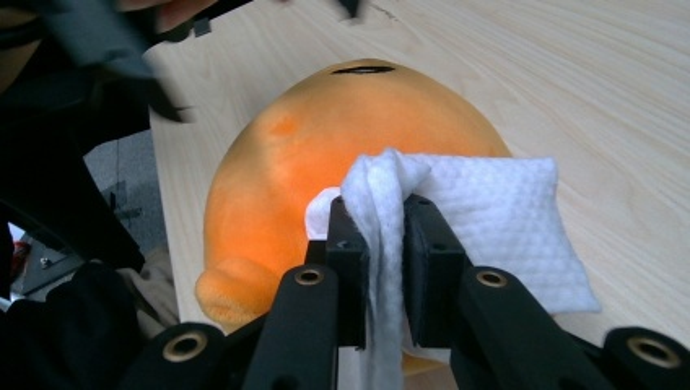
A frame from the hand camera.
Which has the lower depth value, the surface at 466,270 or the surface at 26,241? Use a full sentence. Depth-wise, of the surface at 466,270 and the surface at 26,241, the nearer is the surface at 466,270.
Give an estimate of the distance between the surface at 495,255 and the surface at 410,109. Round it. Use a full sentence. Taking depth into account, the surface at 495,255 and the surface at 410,109 are 5 cm apart.
distance from camera to the surface at 106,324? Round it. Use a full sentence. The estimated depth of the surface at 106,324 from the camera is 26 cm.
Give me the range from the camera to the surface at 495,255. Round it. Use a full sentence. The picture puts the surface at 495,255 at a depth of 9 cm.
Please determine how far apart the surface at 26,241 and the surface at 106,324 are. Round it. Use a full sentence. The 3D distance between the surface at 26,241 and the surface at 106,324 comes to 142 cm.
